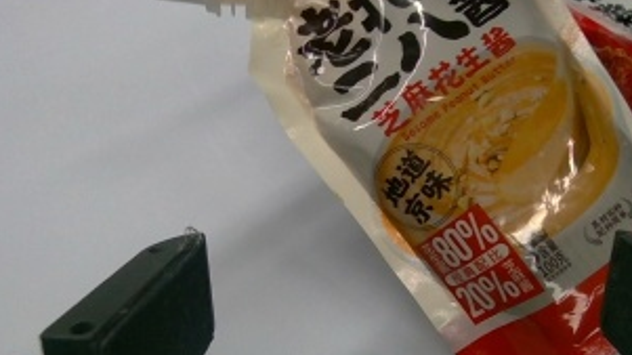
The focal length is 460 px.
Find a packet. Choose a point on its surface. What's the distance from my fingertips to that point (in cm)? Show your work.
Where the fingertips would meet: pixel (396, 256), depth ~ 11.4 cm
Packet: pixel (433, 78), depth ~ 12.9 cm
Forward = object depth - fingertip depth = 12.9 - 11.4 = 1.5 cm
Right of the fingertips ~ 1.2 cm
Down from the fingertips ~ -4.9 cm
Total distance = sqrt(forward**2 + right**2 + down**2) = sqrt(1.5**2 + 1.2**2 + (-4.9)**2) = 5.3 cm
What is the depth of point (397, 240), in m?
0.135
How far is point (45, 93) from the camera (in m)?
0.246
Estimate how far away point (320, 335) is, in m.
0.152
